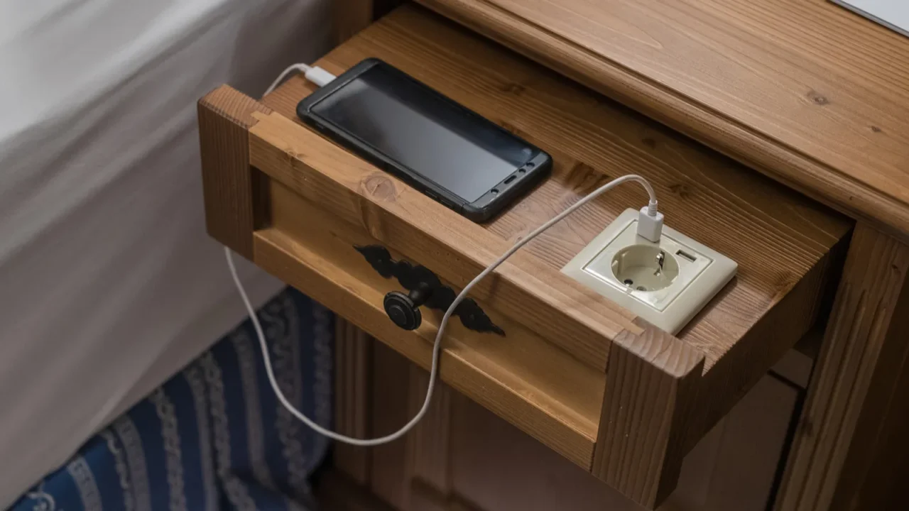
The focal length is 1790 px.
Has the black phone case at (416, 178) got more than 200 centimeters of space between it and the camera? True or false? false
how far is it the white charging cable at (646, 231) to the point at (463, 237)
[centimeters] about 12.0 centimeters
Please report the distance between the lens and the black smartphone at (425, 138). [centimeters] about 119.1 centimeters
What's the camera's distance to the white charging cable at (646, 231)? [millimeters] about 1127 millimeters
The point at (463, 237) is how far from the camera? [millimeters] about 1095 millimeters
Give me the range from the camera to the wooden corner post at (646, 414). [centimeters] about 105.6 centimeters
